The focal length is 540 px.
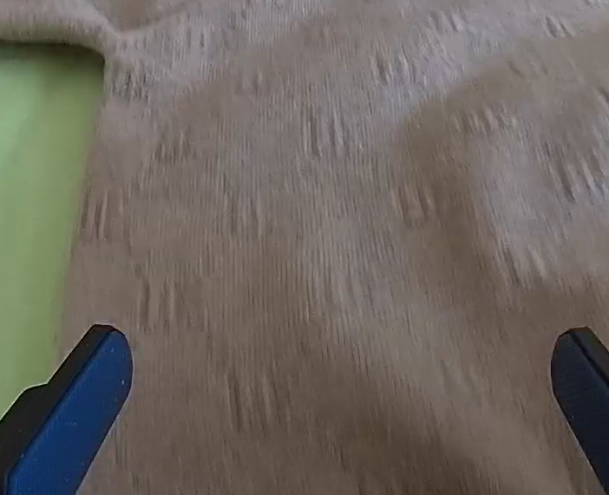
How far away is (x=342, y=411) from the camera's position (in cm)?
16.0

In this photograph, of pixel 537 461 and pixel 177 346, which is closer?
pixel 537 461

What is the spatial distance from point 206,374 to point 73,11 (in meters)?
0.203

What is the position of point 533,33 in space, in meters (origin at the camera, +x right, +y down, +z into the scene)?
(0.118, -0.109, 0.243)

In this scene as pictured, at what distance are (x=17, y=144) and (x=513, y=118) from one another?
0.241 m

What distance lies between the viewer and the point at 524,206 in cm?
18.6

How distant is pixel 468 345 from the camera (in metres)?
0.166

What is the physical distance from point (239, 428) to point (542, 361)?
98mm

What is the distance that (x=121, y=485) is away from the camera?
0.154 meters

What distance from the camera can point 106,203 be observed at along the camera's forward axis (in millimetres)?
210

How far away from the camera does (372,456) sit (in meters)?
0.150

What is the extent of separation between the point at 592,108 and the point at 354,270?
0.405 ft

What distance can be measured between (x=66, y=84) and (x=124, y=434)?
0.651 ft

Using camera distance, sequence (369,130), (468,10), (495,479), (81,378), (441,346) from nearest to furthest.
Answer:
(81,378), (495,479), (441,346), (369,130), (468,10)

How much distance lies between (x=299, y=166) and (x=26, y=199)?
0.131 m

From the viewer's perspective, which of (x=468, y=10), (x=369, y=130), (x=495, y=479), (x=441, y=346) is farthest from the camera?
(x=468, y=10)

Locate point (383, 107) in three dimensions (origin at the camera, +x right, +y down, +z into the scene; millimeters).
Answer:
(34, -60, 222)

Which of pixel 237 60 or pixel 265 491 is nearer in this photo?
pixel 265 491

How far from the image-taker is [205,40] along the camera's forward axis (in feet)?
0.842

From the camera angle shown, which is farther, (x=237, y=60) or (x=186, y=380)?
(x=237, y=60)

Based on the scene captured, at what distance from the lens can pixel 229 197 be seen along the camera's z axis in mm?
206

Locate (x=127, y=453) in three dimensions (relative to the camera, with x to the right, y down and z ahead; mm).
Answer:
(-58, 69, 160)

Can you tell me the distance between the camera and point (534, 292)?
0.169 meters
